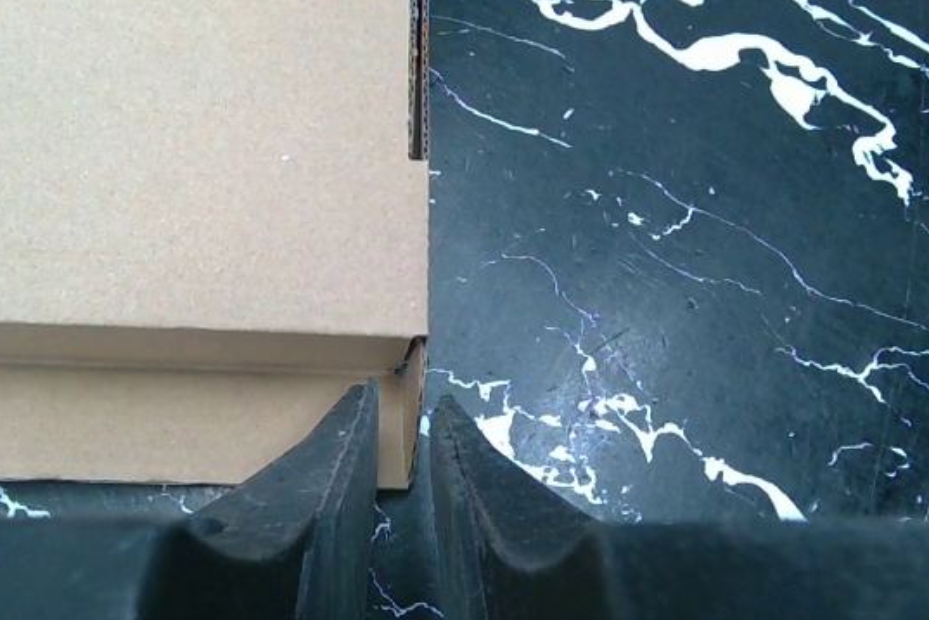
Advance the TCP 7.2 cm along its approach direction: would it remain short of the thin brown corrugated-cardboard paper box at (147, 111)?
No.
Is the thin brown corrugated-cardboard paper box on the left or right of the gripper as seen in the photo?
left
